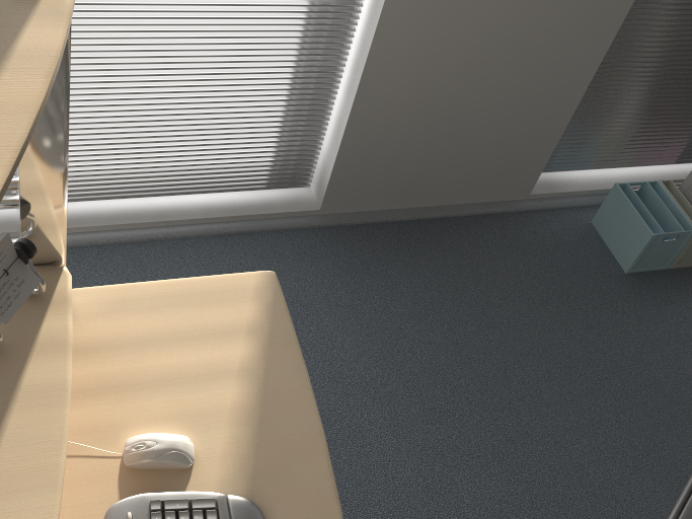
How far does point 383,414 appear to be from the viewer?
2.51 metres

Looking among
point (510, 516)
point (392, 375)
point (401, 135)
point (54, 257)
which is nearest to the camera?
point (54, 257)

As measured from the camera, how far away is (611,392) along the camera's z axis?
9.09ft

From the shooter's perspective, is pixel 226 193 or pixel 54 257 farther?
pixel 226 193

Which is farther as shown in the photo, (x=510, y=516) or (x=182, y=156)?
(x=182, y=156)

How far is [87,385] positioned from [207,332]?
0.79ft

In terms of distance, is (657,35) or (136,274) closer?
(136,274)

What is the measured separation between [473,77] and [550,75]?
0.27m

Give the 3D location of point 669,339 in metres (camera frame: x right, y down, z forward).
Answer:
(1.04, 0.26, 2.99)

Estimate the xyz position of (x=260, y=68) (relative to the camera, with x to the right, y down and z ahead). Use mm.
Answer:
(-238, -535, 2494)

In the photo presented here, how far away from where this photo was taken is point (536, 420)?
2.63 m

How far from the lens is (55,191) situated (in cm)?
134

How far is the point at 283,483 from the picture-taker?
4.84 ft

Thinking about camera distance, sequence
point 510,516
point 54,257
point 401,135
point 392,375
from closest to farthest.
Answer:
point 54,257
point 510,516
point 392,375
point 401,135

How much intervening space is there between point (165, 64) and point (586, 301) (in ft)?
5.13

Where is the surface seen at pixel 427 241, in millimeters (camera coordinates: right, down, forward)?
(268, -60, 3021)

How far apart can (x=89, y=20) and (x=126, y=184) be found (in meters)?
0.59

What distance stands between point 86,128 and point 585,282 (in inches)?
66.9

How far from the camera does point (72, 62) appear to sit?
2263 mm

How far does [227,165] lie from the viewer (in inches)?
108

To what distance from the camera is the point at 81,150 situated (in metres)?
2.49

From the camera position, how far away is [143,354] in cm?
157

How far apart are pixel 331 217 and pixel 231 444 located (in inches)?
60.1
